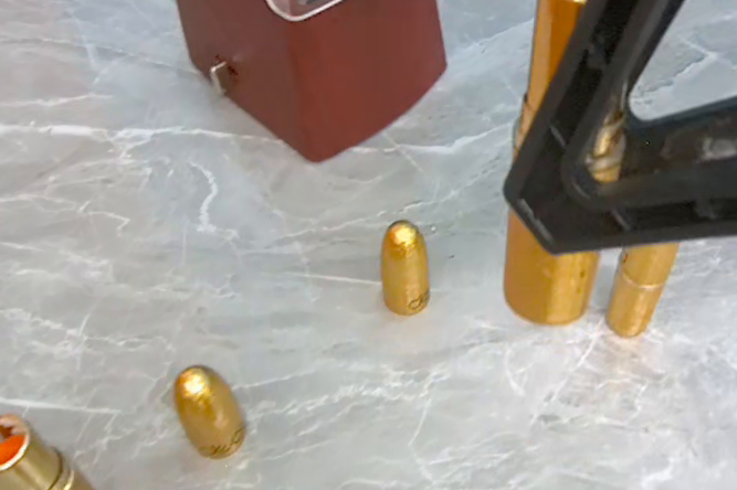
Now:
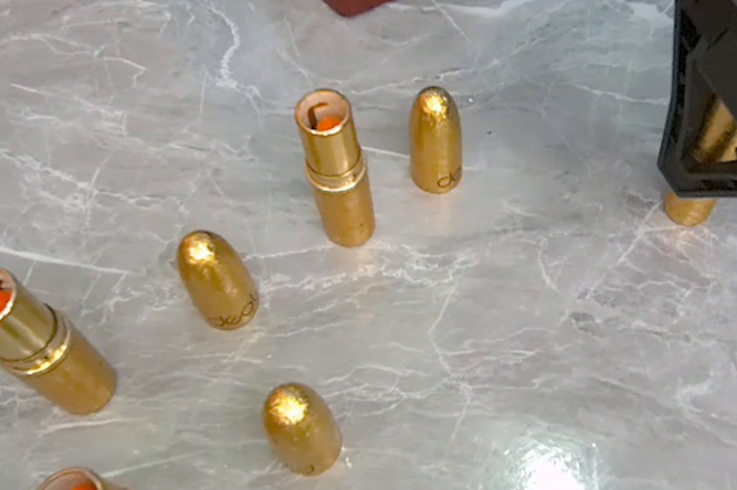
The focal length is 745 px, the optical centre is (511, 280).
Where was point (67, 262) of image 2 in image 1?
[60, 405]
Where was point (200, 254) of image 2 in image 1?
[195, 387]
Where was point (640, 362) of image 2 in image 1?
[606, 455]
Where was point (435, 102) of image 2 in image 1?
[404, 233]
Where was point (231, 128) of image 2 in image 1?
[212, 269]
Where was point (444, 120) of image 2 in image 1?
[413, 249]
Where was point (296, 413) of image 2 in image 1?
out of view
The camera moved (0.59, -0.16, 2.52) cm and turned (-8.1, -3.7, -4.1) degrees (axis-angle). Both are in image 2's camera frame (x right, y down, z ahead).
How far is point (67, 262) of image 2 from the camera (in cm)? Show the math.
Same point in image 1: (60, 405)
Lens distortion: small, but non-square pixels can throw off triangulation
Depth by eye ≈ 25.6 cm
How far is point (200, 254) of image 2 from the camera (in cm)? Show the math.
Same point in image 1: (195, 387)
Lens distortion: small
With the camera's turn undone = (195, 387) rotated by (8.1, 3.7, 4.1) degrees = (250, 259)
Parallax in x = 250 − 200 = 50 px
Pixels from centre = 250 − 511 = -261 px
Depth = (focal length × move right − pixels from centre × move ahead) ÷ parallax = (745 × 0.59 − (-261) × 2.52) ÷ 50 = (439.55 − (-657.72)) ÷ 50 = 1097.27 ÷ 50 = 21.9 cm
